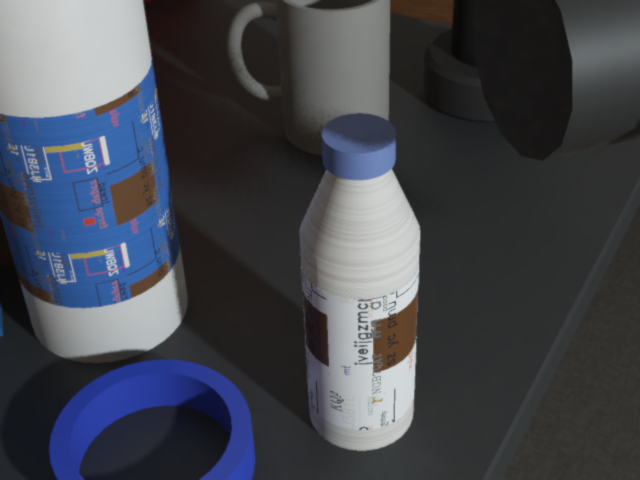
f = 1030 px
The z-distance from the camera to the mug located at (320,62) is 65.6 cm.
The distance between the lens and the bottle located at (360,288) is 43.6 cm.
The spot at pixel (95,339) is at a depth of 54.4 cm.
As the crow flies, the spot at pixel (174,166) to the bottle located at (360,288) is 29.3 cm.
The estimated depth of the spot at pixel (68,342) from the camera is 54.8 cm.
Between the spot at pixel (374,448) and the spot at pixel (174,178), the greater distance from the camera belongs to the spot at pixel (174,178).
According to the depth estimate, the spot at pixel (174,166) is 69.7 cm from the camera.
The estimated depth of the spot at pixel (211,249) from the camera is 62.7 cm.
